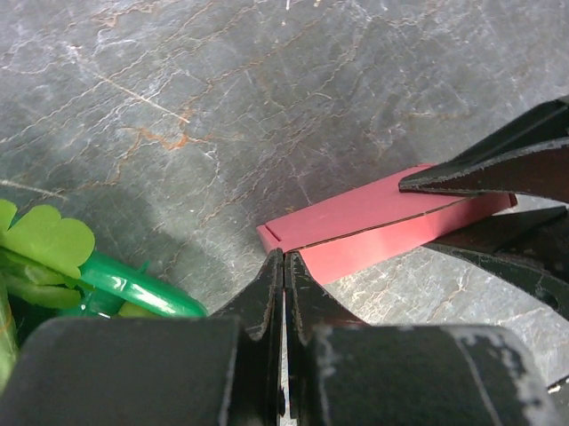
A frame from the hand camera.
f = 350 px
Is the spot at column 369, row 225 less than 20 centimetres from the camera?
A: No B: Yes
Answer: B: Yes
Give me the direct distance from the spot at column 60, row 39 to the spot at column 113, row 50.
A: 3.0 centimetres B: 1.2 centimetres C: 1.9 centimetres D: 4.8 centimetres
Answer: A: 3.0 centimetres
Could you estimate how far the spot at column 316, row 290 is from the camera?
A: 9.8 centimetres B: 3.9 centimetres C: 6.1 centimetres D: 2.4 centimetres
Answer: A: 9.8 centimetres
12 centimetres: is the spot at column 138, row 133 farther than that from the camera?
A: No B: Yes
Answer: B: Yes
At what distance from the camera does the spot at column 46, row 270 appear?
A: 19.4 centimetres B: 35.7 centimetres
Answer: A: 19.4 centimetres
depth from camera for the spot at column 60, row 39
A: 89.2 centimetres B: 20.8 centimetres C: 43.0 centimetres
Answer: B: 20.8 centimetres
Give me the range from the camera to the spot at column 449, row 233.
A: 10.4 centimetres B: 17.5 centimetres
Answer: B: 17.5 centimetres
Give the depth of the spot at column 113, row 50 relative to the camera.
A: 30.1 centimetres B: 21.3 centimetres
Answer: B: 21.3 centimetres
